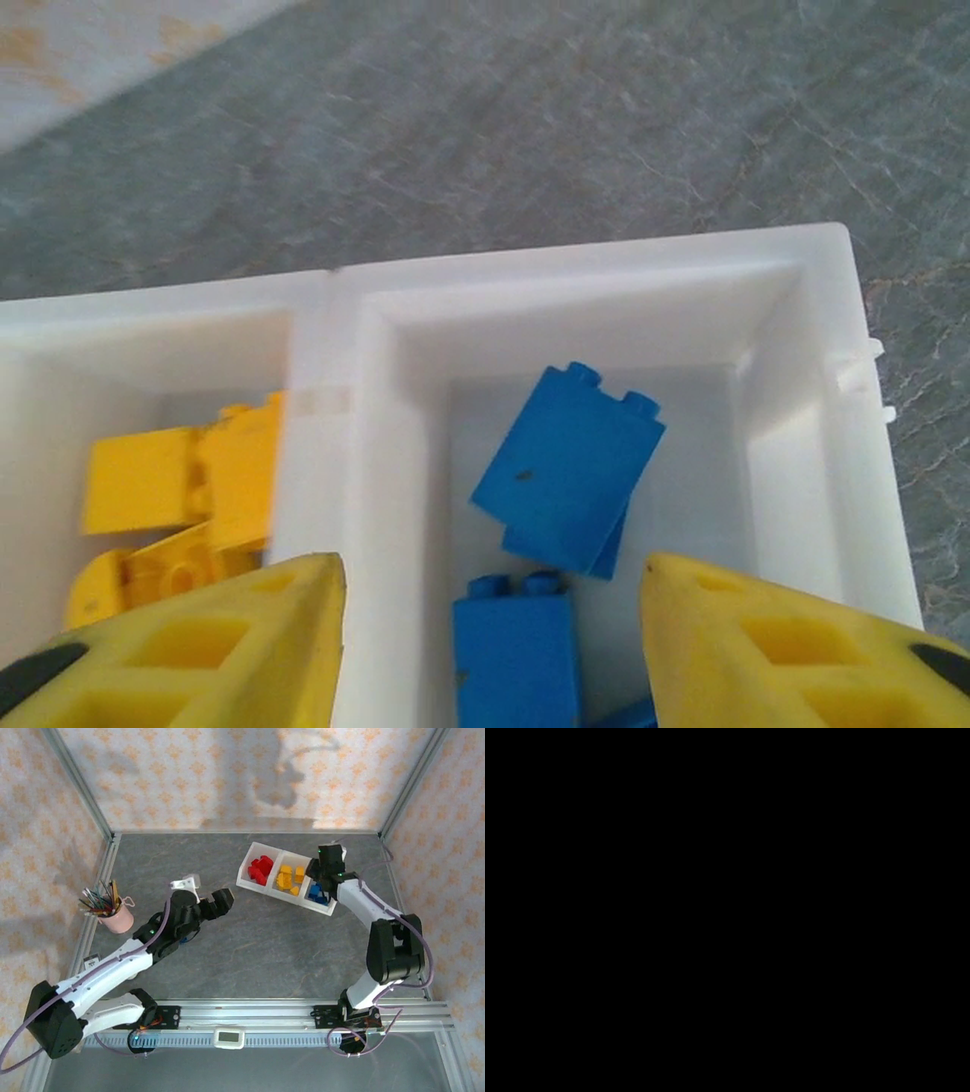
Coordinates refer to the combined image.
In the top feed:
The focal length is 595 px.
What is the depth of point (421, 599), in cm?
17.2
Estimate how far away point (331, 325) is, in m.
0.15
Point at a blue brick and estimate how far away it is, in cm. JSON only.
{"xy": [518, 654], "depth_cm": 15.6}
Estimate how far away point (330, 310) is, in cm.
14.7
